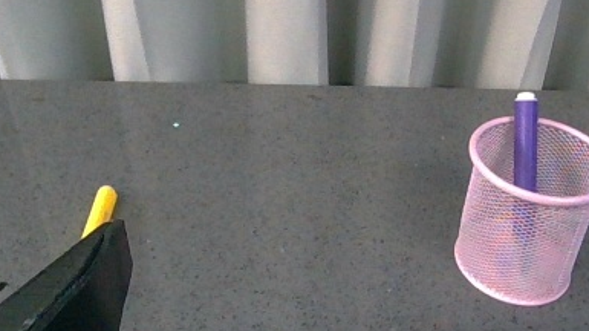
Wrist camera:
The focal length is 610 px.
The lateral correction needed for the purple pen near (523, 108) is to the right.
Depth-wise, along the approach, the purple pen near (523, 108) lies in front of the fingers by 10.9 inches.
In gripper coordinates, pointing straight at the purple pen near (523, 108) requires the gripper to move down.
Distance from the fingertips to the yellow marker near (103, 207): 15.8 inches.
